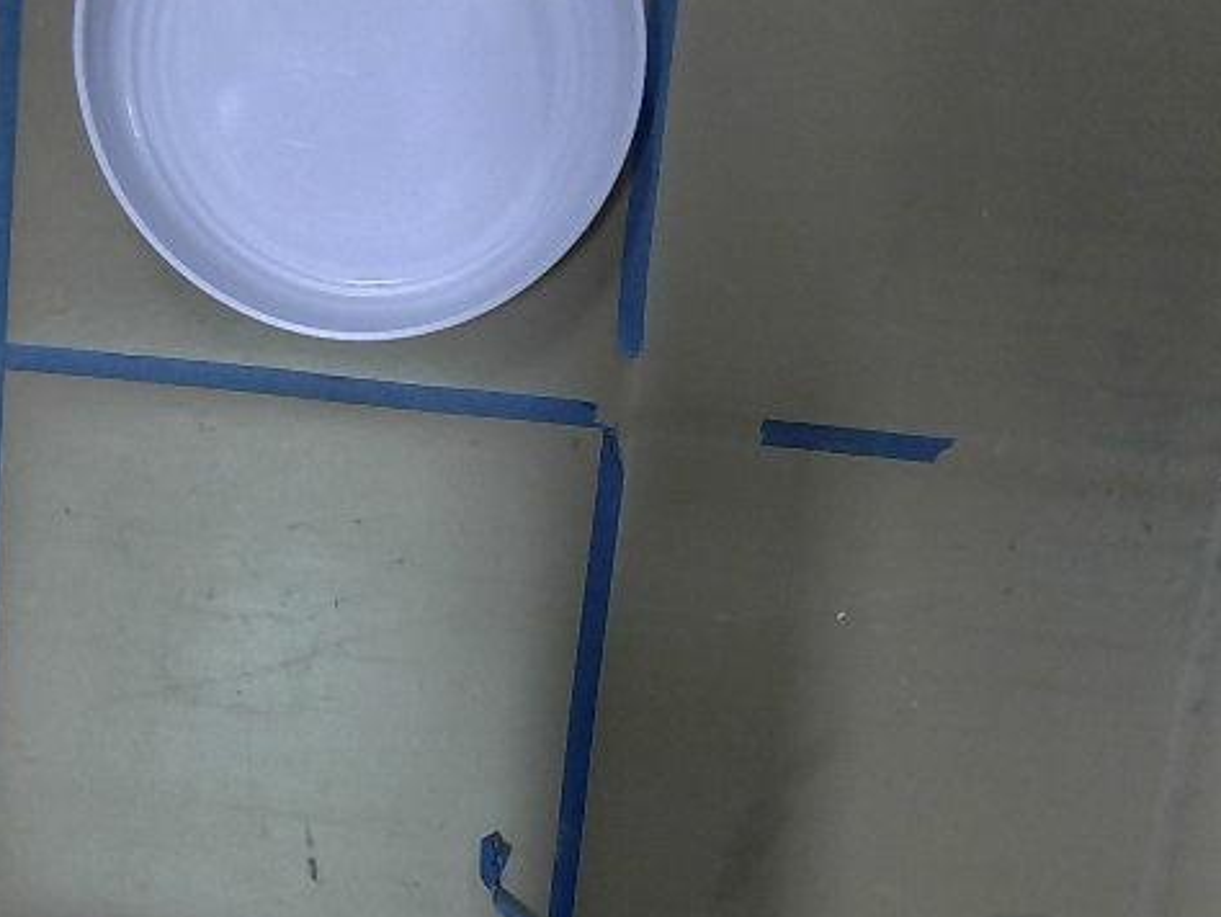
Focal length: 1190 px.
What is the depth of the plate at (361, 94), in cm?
42.1
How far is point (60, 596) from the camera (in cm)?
47.0
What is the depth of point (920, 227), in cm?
45.2
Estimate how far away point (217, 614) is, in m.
0.471
